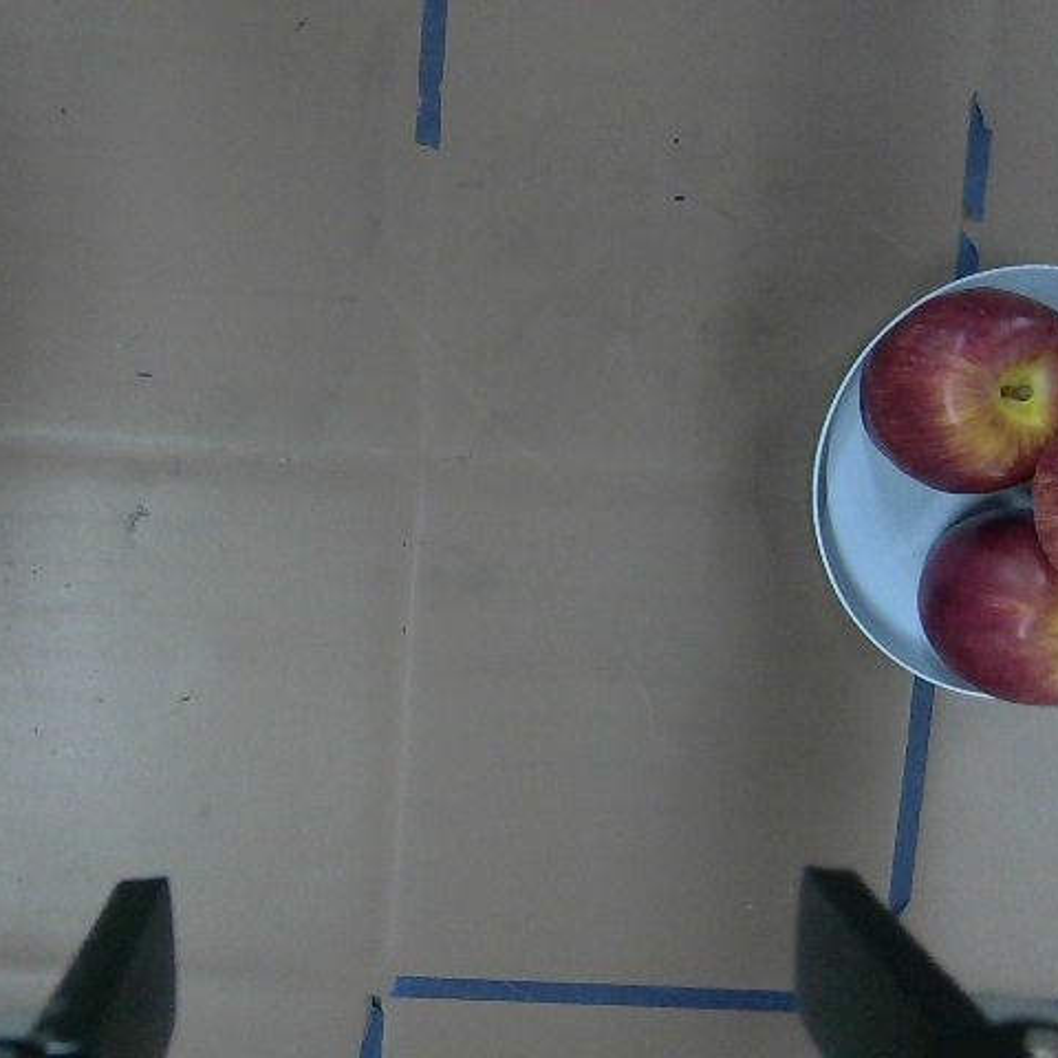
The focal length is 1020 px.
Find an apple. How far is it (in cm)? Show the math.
Location: (984, 373)
Edges: (906, 317), (1039, 449)
Apparent size = sqrt((1039 - 906)^2 + (449 - 317)^2) = 187 px
Actual size: about 6.7 cm
Distance from the camera = focal length * actual size / apparent size = 1020 * 6.7 / 187 = 36.5 cm
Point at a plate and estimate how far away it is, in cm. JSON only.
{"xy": [880, 519], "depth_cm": 43.5}
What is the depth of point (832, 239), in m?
0.431
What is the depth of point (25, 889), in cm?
45.4
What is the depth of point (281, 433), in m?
0.436
